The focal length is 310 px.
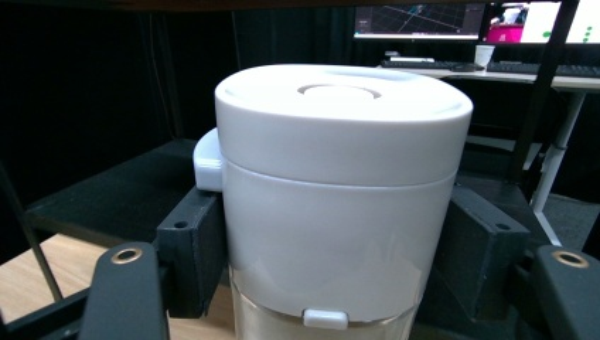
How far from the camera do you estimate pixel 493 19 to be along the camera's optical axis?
1.576m

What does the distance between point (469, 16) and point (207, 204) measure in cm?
202.1

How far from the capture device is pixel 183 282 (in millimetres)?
71

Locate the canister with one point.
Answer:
(340,191)

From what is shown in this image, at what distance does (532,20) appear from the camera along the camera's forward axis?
4.847 feet

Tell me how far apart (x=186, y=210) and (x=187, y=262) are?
0.042 ft

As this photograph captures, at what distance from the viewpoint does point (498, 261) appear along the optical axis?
2.77 inches

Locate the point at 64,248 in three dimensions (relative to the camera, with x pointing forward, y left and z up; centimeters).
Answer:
(47.2, 36.4, -12.2)

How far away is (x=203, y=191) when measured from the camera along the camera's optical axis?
0.275 ft

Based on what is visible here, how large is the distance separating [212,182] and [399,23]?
2.065m

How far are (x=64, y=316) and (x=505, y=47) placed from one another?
204.4 centimetres

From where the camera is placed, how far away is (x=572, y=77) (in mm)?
1080

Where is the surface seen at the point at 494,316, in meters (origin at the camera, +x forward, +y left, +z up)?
(0.074, -0.048, -0.036)

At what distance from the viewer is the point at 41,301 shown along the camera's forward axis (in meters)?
0.383

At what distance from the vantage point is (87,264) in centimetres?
44.1
